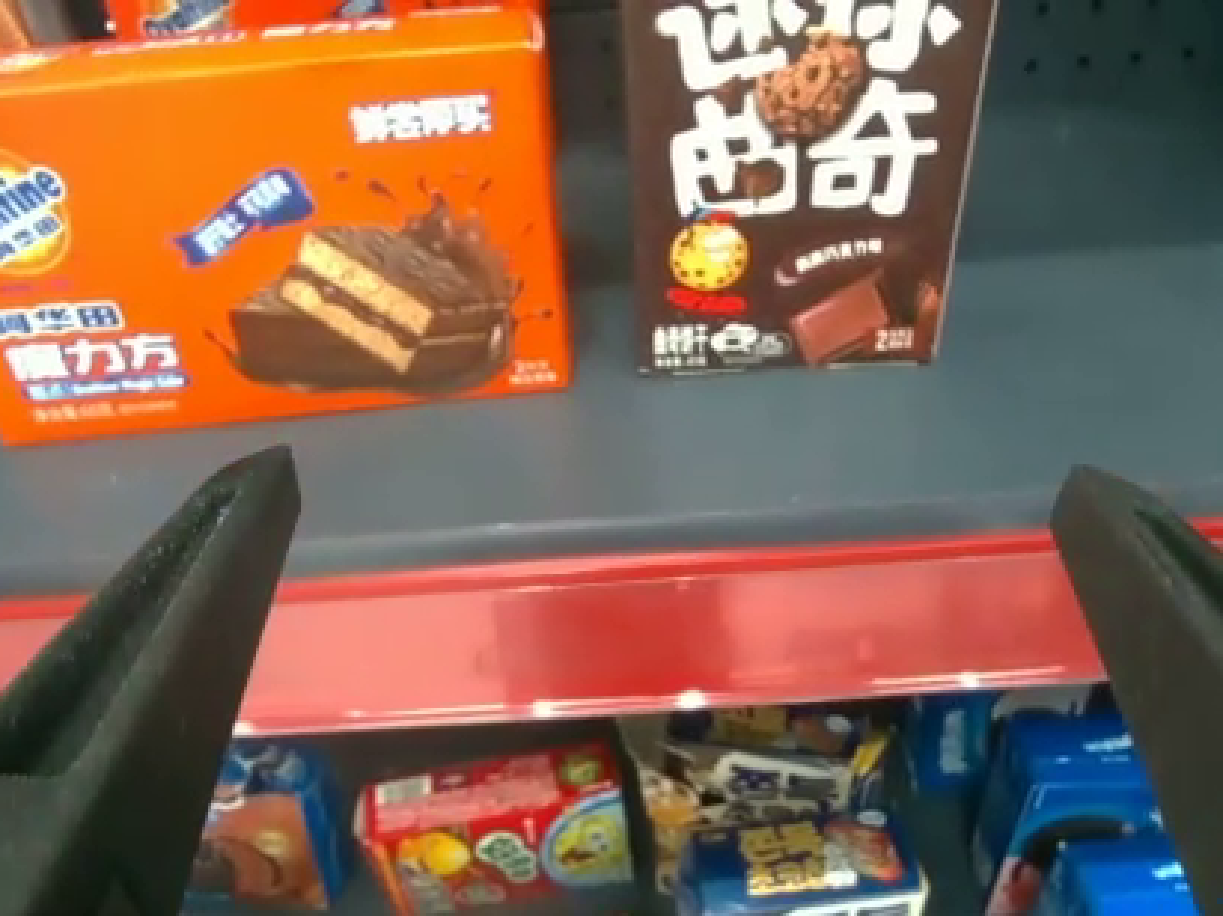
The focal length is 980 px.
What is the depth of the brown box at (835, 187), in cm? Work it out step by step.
Actual size ≈ 8.3 cm
Edges: (635, 187), (962, 187)
Size in pixels = 962 - 635 = 327 px
Depth = focal length · actual size / size in pixels = 980 · 8.3 / 327 = 24.9 cm
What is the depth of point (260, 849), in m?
0.56
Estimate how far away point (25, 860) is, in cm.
7.1
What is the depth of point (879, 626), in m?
0.24
